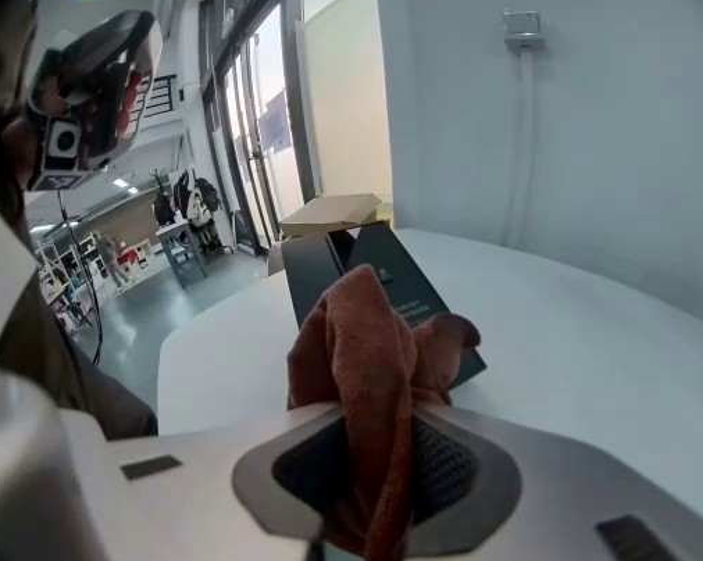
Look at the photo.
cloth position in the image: (363, 339)
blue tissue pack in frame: False.
